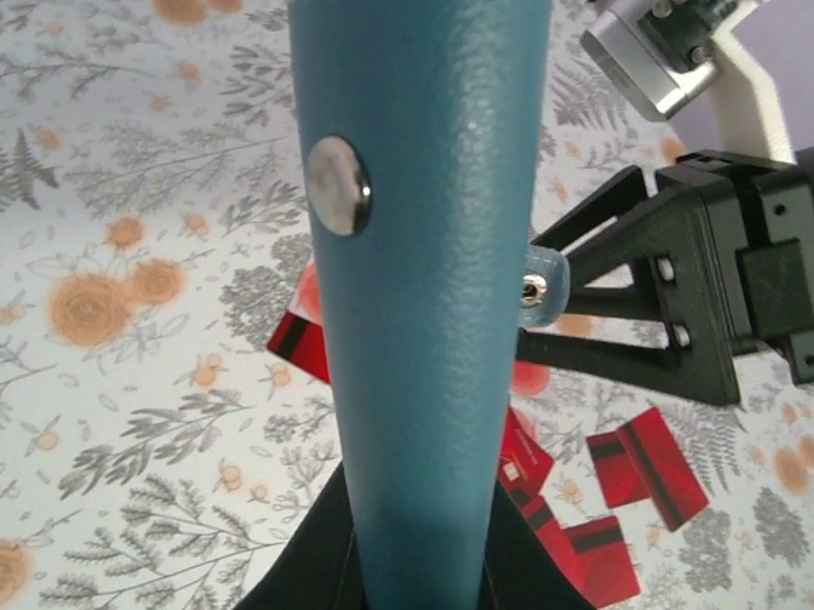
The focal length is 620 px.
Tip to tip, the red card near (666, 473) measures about 8.6 centimetres.
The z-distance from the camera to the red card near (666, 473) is 49.0 centimetres.
